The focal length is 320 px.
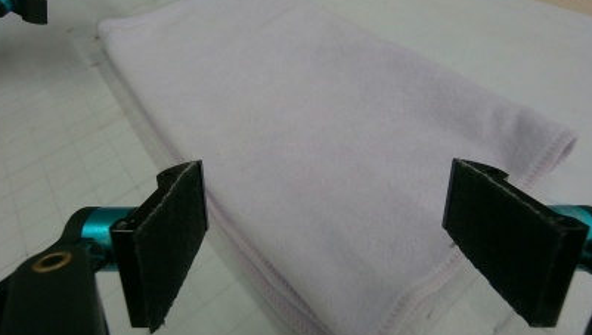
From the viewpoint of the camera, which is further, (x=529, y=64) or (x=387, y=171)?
(x=529, y=64)

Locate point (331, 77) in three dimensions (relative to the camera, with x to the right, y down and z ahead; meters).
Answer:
(0.028, -0.072, 0.258)

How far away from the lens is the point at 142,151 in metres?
0.231

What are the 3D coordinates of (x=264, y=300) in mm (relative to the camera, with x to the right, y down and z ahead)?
(-15, 66, 158)

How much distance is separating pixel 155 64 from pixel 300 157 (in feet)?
0.577

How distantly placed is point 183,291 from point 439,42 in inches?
10.65

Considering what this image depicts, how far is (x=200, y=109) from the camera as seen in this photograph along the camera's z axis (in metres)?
0.250

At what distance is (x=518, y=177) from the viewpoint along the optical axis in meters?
0.183

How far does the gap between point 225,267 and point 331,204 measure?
6.9 centimetres

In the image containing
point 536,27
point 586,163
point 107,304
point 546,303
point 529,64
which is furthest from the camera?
point 536,27

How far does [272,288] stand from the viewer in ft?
0.530

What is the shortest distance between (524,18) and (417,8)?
0.299 feet

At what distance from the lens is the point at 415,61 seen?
252 mm

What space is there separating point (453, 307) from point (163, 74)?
27.5cm

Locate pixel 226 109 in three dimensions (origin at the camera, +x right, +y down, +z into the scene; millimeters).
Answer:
(-54, -44, 247)

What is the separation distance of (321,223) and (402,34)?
199 millimetres

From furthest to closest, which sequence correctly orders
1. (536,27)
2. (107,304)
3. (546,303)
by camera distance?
(536,27), (107,304), (546,303)

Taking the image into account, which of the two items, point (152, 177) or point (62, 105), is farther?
point (62, 105)

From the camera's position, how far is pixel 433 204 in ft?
0.594

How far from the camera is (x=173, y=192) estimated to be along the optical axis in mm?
80

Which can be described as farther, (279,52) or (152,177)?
(279,52)

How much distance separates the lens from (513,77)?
237mm

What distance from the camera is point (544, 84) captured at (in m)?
0.230
